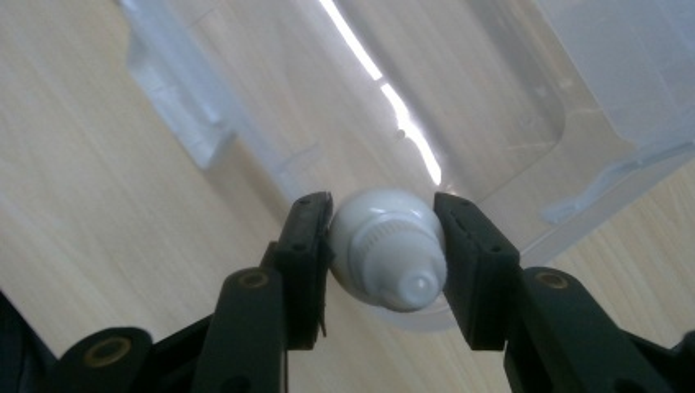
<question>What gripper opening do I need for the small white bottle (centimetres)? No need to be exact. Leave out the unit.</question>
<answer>3</answer>
